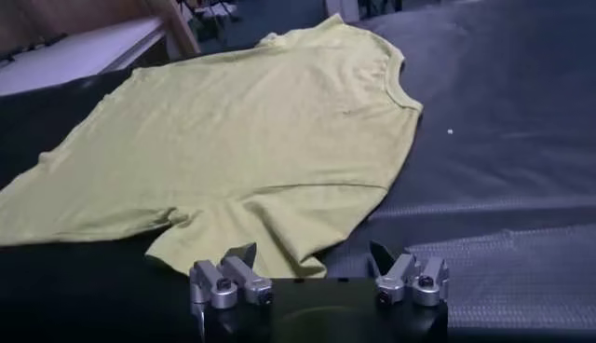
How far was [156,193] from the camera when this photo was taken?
0.361 m

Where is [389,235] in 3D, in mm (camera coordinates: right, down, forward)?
(74, 48, 250)

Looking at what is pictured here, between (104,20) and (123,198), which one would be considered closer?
(123,198)

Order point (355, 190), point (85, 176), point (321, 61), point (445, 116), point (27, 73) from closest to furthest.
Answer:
1. point (355, 190)
2. point (445, 116)
3. point (85, 176)
4. point (321, 61)
5. point (27, 73)

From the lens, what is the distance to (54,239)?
0.344 m

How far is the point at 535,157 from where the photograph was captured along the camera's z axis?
272 mm

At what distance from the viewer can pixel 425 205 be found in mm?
263

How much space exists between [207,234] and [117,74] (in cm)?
65.0

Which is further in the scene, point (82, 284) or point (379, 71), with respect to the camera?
point (379, 71)

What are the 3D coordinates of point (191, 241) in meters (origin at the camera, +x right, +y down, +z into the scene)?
(-0.101, 0.060, 0.285)

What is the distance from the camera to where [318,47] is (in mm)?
559

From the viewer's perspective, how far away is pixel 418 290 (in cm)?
14.7

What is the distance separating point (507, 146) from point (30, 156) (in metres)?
0.708

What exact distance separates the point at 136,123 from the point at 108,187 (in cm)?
16.1

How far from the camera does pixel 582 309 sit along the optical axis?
183mm

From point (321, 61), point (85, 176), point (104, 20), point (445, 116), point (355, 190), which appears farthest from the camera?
point (104, 20)

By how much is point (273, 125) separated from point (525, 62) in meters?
0.326

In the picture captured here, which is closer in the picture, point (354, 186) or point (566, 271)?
point (566, 271)

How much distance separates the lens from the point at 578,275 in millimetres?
196

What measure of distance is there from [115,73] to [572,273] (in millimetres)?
893

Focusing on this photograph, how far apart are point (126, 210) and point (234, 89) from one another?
0.874 feet

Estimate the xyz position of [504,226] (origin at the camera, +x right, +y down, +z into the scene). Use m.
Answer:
(0.157, 0.038, 0.233)

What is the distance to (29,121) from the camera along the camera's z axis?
2.136 ft
